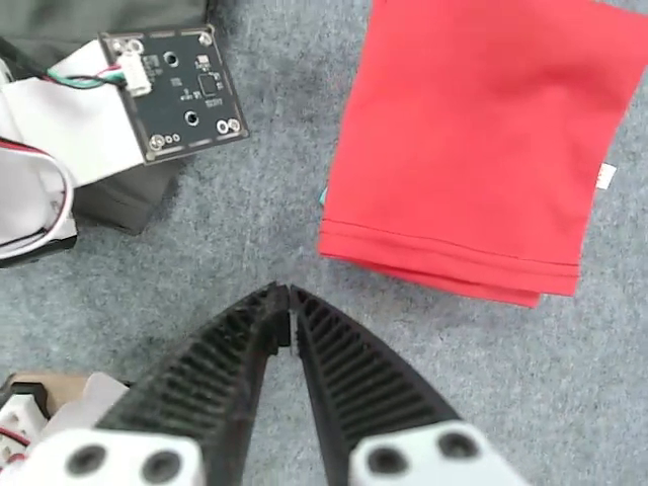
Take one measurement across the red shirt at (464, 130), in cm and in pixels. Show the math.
Physical size: about 14.4 cm
Endpoints: (349, 101), (600, 166)
Size in pixels = sqrt((600 - 349)^2 + (166 - 101)^2) = 259 px
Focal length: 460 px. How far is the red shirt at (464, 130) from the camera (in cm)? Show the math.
Depth = focal length * physical size / size in pixels = 460 * 14.4 / 259 = 25.6 cm
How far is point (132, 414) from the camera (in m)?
0.085
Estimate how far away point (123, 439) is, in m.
0.076
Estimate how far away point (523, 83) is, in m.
0.247
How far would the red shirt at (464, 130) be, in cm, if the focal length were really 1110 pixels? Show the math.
Depth = focal length * physical size / size in pixels = 1110 * 14.4 / 259 = 61.7 cm
